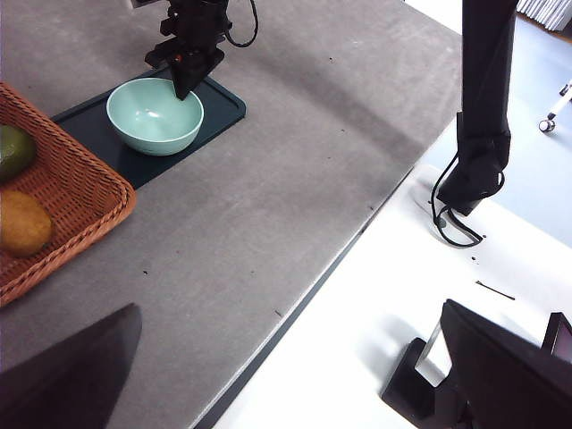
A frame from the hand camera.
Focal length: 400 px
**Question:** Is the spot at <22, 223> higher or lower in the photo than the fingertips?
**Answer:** higher

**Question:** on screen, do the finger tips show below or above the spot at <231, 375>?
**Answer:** above

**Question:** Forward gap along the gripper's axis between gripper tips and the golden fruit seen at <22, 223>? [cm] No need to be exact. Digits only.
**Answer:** 27

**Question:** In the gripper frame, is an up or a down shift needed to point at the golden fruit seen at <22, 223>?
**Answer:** down

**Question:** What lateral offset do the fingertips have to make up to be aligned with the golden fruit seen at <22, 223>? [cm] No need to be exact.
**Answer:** left 27

